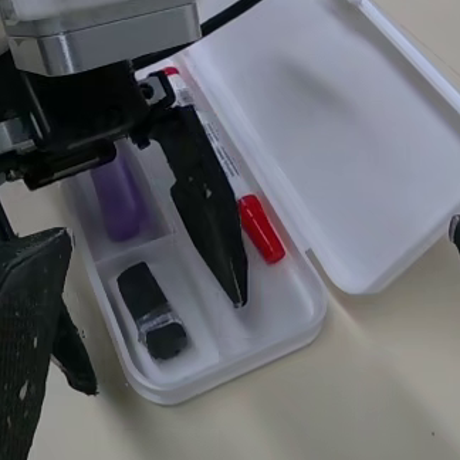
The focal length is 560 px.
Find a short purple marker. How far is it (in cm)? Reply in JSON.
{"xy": [118, 198], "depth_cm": 25.2}
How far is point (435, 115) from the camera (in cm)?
20.8
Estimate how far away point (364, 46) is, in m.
0.23
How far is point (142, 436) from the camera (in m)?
0.21
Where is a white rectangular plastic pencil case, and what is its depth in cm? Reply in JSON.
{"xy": [389, 145], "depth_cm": 22.4}
